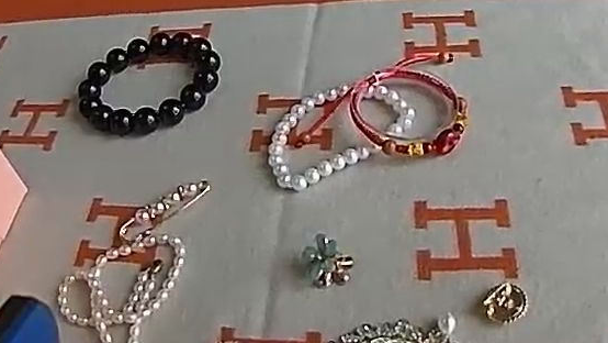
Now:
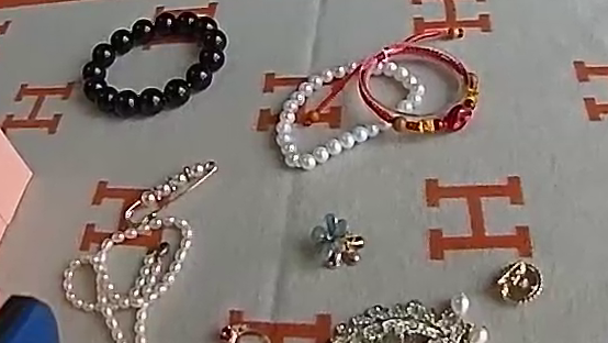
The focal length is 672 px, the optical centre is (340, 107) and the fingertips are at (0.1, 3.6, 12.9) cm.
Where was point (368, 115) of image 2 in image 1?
[359, 138]
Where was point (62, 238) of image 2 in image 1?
[56, 253]
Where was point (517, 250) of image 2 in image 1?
[503, 271]
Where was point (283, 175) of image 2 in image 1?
[275, 195]
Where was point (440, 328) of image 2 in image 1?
out of view
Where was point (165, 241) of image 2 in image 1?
[158, 258]
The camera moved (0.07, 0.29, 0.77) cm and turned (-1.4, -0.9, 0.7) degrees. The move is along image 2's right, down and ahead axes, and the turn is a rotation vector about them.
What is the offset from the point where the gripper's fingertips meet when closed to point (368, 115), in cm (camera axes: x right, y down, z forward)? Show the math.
Match in image 1: (359, 138)
Lens distortion: small
With the camera's turn undone = (359, 138) rotated by (1.4, 0.9, -0.7) degrees = (370, 121)
Shift in y = 121 - 115 = 6 px, too small to triangulate
Estimated depth: about 35.4 cm
Right of the camera = (x - centre x) * depth / focal length = (368 - 340) * 35.4 / 672 = 1.5 cm
Down from the camera = (y - centre y) * depth / focal length = (115 - 107) * 35.4 / 672 = 0.4 cm
Offset = (right, down, depth) - fingertips = (1.5, 0.4, 35.4) - (0.1, 3.6, 12.9) = (1.4, -3.2, 22.5) cm
Between the fingers? no
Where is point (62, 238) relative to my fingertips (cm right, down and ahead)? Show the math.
Match in image 1: (56, 253)
Lens distortion: too large to triangulate
Estimated depth: about 32.5 cm
Right of the camera: about -14.5 cm
Down from the camera: about 6.8 cm
Offset = (right, down, depth) - fingertips = (-14.5, 6.8, 32.5) - (0.1, 3.6, 12.9) = (-14.6, 3.2, 19.6) cm
Between the fingers? no
